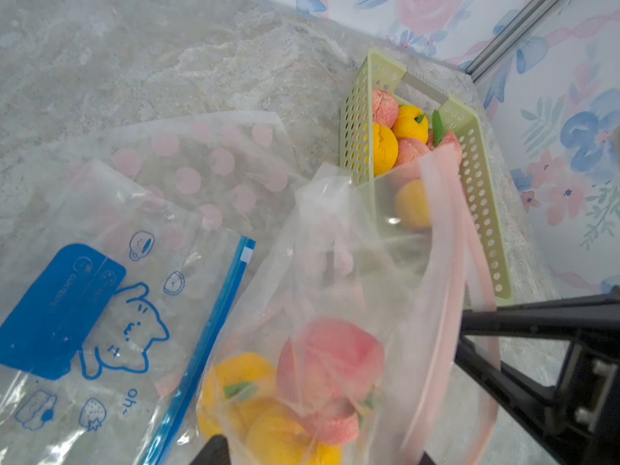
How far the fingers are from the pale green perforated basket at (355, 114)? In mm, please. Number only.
392
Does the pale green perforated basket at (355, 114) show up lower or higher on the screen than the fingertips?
higher
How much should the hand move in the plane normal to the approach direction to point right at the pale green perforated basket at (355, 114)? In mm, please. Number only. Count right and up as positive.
[54, 75]
